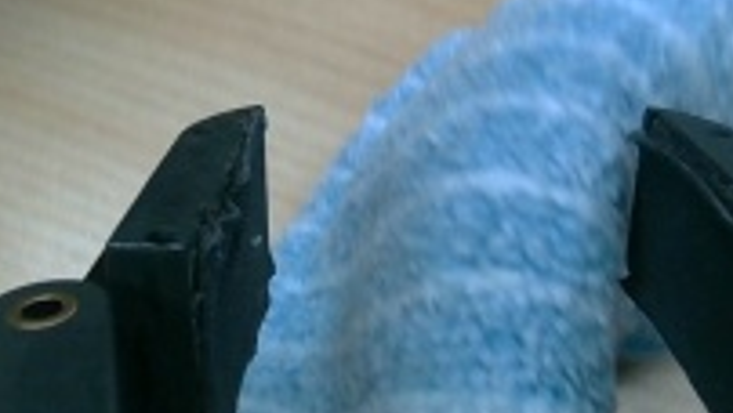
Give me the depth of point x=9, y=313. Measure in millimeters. 67 millimeters
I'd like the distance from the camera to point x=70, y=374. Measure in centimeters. 6.1 centimeters
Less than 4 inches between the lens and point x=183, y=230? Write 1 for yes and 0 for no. 1
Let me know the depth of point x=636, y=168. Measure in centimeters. 9.6 centimeters
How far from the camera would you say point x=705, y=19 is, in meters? 0.116 meters
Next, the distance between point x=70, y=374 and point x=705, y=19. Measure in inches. 3.9 inches
